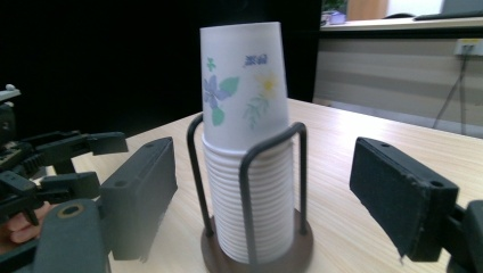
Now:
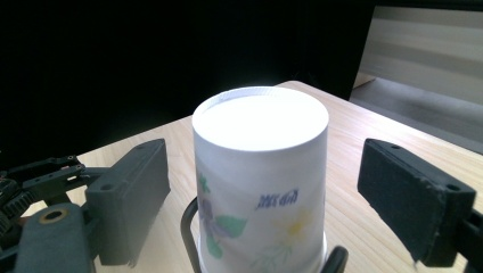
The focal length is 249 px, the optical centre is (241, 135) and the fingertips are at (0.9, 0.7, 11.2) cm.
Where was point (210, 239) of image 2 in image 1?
[215, 110]
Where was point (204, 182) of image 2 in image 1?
[211, 61]
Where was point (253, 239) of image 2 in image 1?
[244, 93]
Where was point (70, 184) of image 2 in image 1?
[76, 151]
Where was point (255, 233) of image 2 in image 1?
[245, 87]
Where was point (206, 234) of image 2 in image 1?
[212, 110]
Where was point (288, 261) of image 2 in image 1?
[267, 112]
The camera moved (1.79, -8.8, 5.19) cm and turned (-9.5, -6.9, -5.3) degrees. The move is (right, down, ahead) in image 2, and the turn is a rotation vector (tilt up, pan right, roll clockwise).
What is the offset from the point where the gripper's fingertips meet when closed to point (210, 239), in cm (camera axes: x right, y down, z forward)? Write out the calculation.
Same point in image 1: (215, 110)
Lens distortion: small
With the camera's turn undone = (215, 110) rotated by (9.5, 6.9, 5.3) degrees = (249, 66)
Parallax in y = 66 - 239 = -173 px
Pixels from centre = 66 - 135 = -69 px
Depth = (focal length * move down - pixels from centre * move ahead) / parallax = (249 * (-8.8) - (-69) * 5.19) / (-173) = (-2191.2 - (-358.11)) / (-173) = -1833.09 / (-173) = 10.6 cm
Right of the camera = (x - centre x) * depth / focal length = (210 - 241) * 10.6 / 249 = -1.3 cm
Down from the camera = (y - centre y) * depth / focal length = (239 - 135) * 10.6 / 249 = 4.4 cm
From the fingertips = (right, down, depth) - fingertips = (-1.3, 4.4, 10.6) - (0.9, 0.7, 11.2) = (-2.2, 3.7, -0.6) cm
Would closing now pinch that exact spot? no
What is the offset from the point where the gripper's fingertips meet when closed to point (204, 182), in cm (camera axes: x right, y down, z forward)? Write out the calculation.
Same point in image 1: (211, 61)
Lens distortion: small
With the camera's turn undone = (211, 61) rotated by (9.5, 6.9, 5.3) degrees = (250, 13)
Parallax in y = 13 - 182 = -169 px
Pixels from centre = 13 - 135 = -122 px
Depth = (focal length * move down - pixels from centre * move ahead) / parallax = (249 * (-8.8) - (-122) * 5.19) / (-169) = (-2191.2 - (-633.18)) / (-169) = -1558.02 / (-169) = 9.2 cm
Right of the camera = (x - centre x) * depth / focal length = (204 - 241) * 9.2 / 249 = -1.4 cm
Down from the camera = (y - centre y) * depth / focal length = (182 - 135) * 9.2 / 249 = 1.7 cm
From the fingertips = (right, down, depth) - fingertips = (-1.4, 1.7, 9.2) - (0.9, 0.7, 11.2) = (-2.3, 1.0, -2.0) cm
Would closing now pinch that exact spot? maybe
